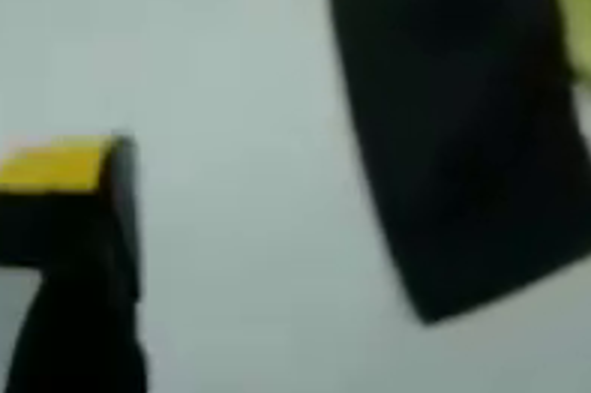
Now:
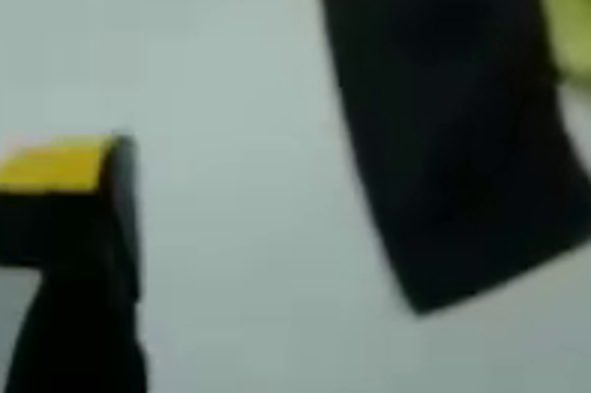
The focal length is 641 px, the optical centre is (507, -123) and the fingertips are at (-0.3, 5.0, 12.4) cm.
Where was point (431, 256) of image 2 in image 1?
[439, 260]
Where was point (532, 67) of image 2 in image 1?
[546, 65]
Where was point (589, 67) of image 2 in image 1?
out of view
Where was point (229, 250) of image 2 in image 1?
[232, 251]
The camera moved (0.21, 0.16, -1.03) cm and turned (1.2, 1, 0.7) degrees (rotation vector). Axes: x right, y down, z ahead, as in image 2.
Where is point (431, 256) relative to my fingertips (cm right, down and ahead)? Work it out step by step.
In image 1: (439, 260)
Lens distortion: significant, but it mostly cancels in the depth
With the camera's turn undone = (439, 260) rotated by (-1.2, -1, -0.7) degrees = (432, 280)
Parallax in y = 280 - 256 = 24 px
Pixels from centre = 280 - (-123) = 403 px
Depth = (focal length * move down - pixels from centre * move ahead) / parallax = (641 * 0.16 - 403 * (-1.03)) / 24 = (102.56 - (-415.09)) / 24 = 517.65 / 24 = 21.6 cm
Right of the camera ≈ -2.9 cm
Down from the camera ≈ 14.7 cm
From the fingertips = (right, down, depth) - fingertips = (-2.9, 14.7, 21.6) - (-0.3, 5.0, 12.4) = (-2.6, 9.7, 9.2) cm
Between the fingers? no
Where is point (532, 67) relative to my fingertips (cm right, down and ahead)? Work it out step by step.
In image 1: (546, 65)
Lens distortion: small
With the camera's turn undone = (546, 65) rotated by (-1.2, -1, -0.7) degrees = (537, 79)
Parallax in y = 79 - 67 = 12 px
Pixels from centre = 79 - (-123) = 202 px
Depth = (focal length * move down - pixels from centre * move ahead) / parallax = (641 * 0.16 - 202 * (-1.03)) / 12 = (102.56 - (-208.06)) / 12 = 310.62 / 12 = 25.9 cm
Right of the camera ≈ 1.0 cm
Down from the camera ≈ 7.9 cm
From the fingertips = (right, down, depth) - fingertips = (1.0, 7.9, 25.9) - (-0.3, 5.0, 12.4) = (1.3, 2.9, 13.5) cm
Between the fingers? no
